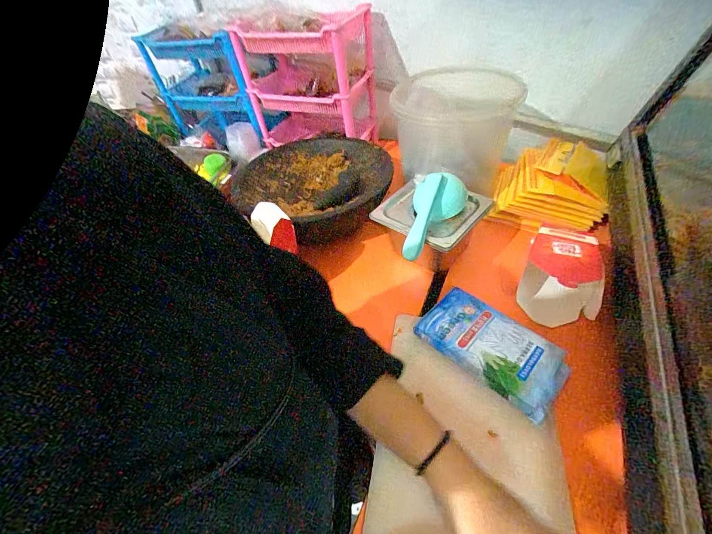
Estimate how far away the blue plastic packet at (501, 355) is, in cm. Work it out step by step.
Opposite edges: (434, 305), (557, 397)
Real size ≈ 22.8 cm
Apparent size = √((557 - 434)² + (397 - 305)²) = 154 px
Focal length ≈ 320 px
Distance = focal length · real size / apparent size = 320 · 22.8 / 154 = 47.4 cm
